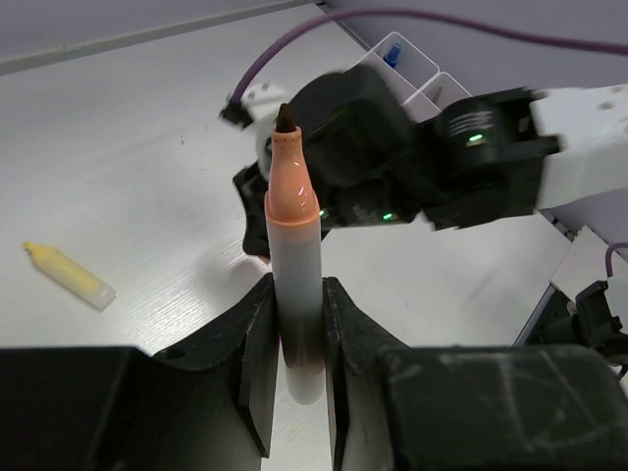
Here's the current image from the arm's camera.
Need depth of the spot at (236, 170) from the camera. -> 52.1 cm
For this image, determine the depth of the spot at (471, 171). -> 23.4 cm
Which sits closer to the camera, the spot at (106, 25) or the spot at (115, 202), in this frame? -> the spot at (115, 202)
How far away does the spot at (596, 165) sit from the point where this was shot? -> 23.0 cm
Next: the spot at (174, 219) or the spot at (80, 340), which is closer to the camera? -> the spot at (80, 340)
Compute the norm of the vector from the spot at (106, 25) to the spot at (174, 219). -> 35.0 cm
